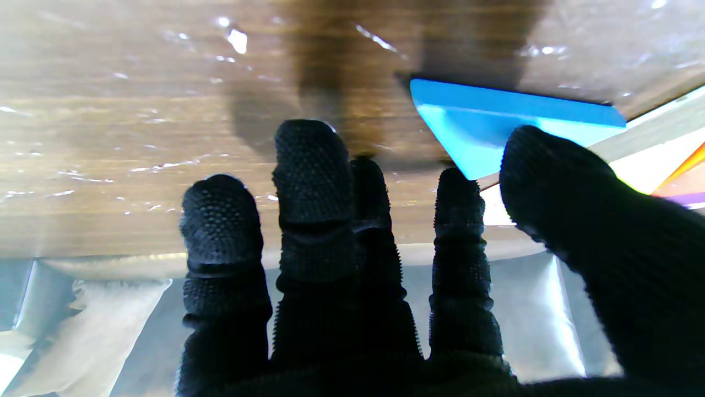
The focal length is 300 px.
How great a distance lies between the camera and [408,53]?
64 mm

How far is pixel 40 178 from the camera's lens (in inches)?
4.86

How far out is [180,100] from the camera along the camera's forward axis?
75mm

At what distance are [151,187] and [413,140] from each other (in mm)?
123

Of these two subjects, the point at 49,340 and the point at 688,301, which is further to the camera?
the point at 49,340

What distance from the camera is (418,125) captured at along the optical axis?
9.4cm

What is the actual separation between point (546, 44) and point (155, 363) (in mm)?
516

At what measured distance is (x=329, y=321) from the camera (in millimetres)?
76

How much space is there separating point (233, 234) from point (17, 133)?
7.3 centimetres

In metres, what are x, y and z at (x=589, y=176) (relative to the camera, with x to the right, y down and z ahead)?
(0.045, -0.004, 0.059)

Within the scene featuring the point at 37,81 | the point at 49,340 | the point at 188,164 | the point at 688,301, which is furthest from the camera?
the point at 49,340

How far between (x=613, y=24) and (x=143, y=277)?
21.67 inches

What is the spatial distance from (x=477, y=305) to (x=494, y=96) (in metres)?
0.075

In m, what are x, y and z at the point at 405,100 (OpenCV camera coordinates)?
(0.012, -0.026, 0.080)

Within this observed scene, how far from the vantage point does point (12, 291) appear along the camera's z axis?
447 mm

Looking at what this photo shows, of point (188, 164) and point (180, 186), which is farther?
point (180, 186)

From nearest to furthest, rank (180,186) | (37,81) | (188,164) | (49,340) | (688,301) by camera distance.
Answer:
(688,301) < (37,81) < (188,164) < (180,186) < (49,340)

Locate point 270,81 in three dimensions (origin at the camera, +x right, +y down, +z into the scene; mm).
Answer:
(-21, -27, 70)

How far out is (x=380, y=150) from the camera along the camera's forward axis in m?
0.111

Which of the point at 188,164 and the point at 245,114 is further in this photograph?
the point at 188,164

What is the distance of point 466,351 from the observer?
10.3 cm

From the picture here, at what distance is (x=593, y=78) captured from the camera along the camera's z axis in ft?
0.244
